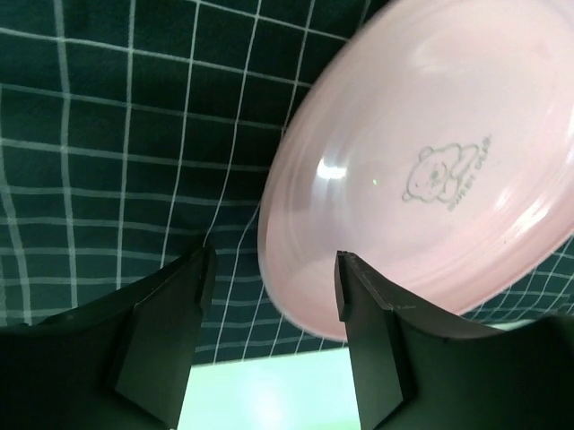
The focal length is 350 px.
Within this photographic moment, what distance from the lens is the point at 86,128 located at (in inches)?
4.41

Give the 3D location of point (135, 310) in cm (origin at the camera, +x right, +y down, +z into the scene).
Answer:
(-3.6, 2.2, 8.3)

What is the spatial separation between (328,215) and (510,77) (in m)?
0.097

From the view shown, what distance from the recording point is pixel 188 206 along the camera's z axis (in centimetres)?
13.9

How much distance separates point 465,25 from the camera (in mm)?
128

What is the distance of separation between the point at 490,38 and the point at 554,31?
3.1cm

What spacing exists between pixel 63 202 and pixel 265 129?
7.7cm

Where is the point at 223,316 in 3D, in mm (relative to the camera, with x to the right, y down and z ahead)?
(-33, 52, 186)

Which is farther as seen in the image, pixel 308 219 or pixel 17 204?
pixel 308 219

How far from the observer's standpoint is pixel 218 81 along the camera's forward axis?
11.6cm

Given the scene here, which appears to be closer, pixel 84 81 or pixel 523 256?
pixel 84 81

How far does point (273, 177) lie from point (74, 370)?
0.088 metres

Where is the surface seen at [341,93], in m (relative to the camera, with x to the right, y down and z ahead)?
(0.020, -0.045, 0.127)

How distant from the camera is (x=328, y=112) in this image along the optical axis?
0.129 metres

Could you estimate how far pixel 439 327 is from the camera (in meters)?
0.069

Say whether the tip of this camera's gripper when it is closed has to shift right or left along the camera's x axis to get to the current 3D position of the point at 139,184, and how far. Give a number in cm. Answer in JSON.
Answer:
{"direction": "left", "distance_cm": 4.8}

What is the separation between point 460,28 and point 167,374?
0.154 meters

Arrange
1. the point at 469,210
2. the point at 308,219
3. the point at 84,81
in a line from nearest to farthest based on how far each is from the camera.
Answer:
the point at 84,81 → the point at 308,219 → the point at 469,210

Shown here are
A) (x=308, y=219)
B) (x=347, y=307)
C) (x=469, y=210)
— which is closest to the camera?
(x=347, y=307)

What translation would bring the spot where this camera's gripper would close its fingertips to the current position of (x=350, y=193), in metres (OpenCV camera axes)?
(0.035, -0.028, 0.010)

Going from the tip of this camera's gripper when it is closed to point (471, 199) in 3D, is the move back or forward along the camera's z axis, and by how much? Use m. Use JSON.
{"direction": "forward", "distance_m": 0.040}

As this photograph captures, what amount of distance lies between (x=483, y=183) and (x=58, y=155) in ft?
0.631

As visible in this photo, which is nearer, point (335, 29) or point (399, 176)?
point (335, 29)

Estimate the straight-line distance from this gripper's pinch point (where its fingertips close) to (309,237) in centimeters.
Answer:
2.2

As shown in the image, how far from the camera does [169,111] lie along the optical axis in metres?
0.116

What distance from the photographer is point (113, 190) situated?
12.6 centimetres

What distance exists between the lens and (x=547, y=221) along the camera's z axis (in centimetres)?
20.6
